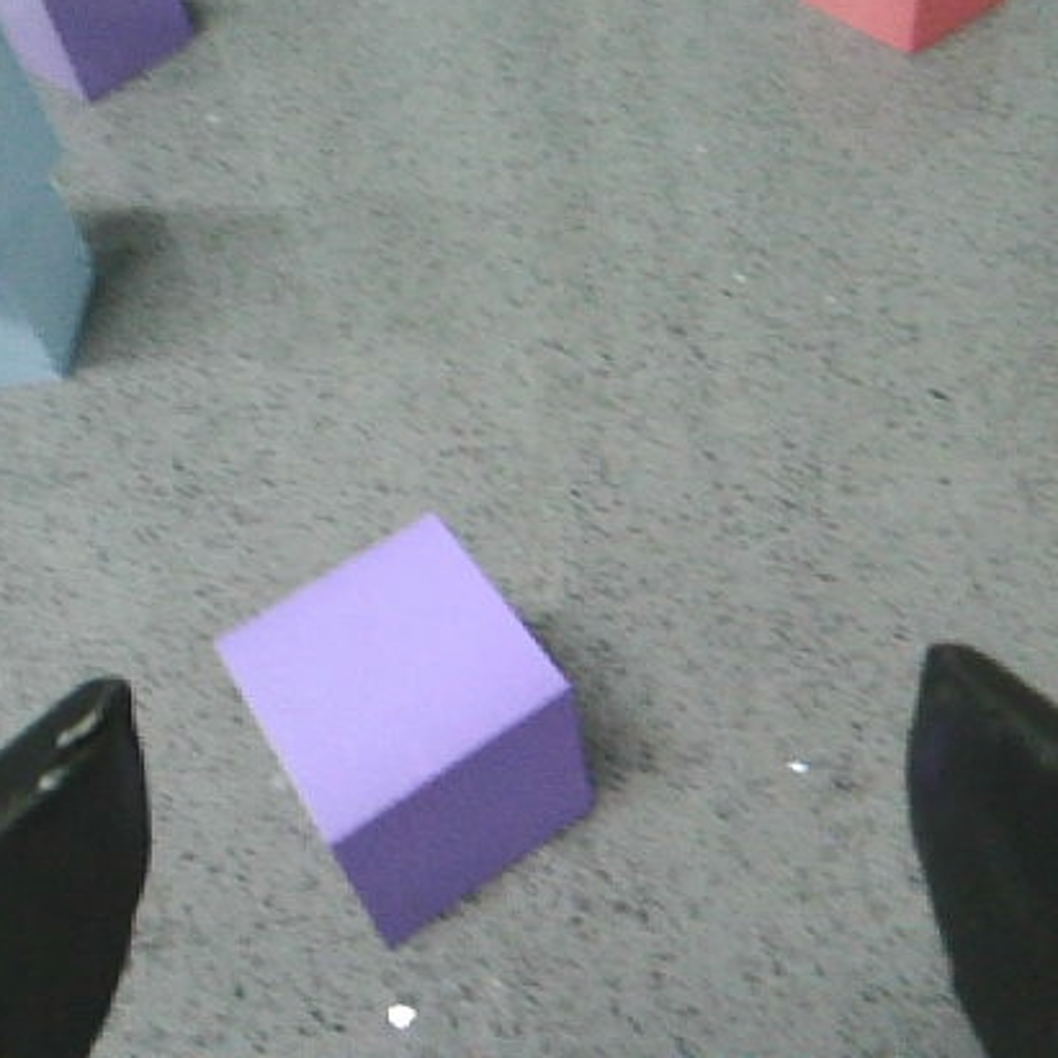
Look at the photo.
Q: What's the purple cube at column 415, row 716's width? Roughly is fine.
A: Looks like 6 centimetres.
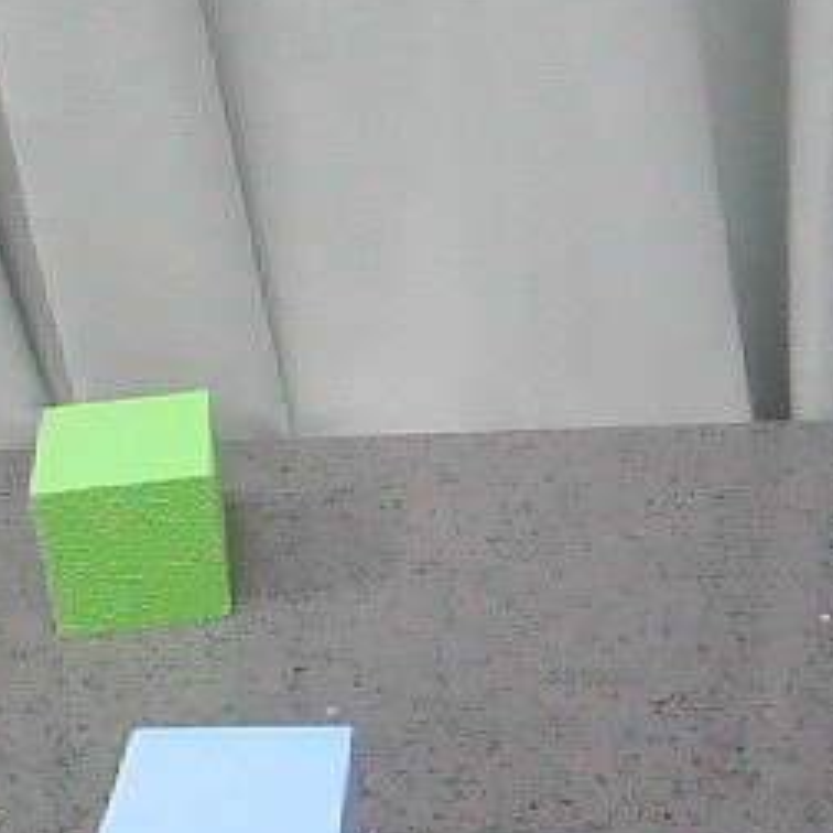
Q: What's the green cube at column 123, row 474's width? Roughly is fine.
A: Looks like 6 centimetres.
